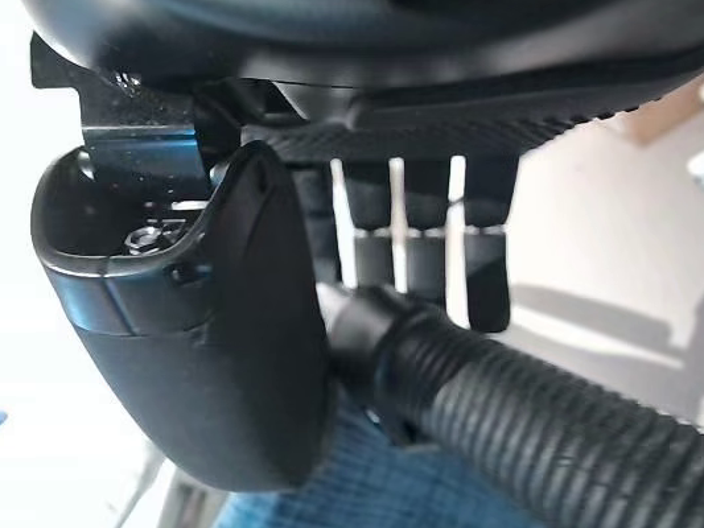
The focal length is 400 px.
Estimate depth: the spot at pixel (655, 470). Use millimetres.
72 mm
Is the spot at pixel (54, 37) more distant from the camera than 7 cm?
nope
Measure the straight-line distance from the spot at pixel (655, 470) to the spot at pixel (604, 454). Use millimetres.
9 mm
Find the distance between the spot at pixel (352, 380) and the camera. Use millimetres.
96 mm
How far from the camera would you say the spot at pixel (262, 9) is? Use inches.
1.7 in
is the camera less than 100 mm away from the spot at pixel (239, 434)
yep
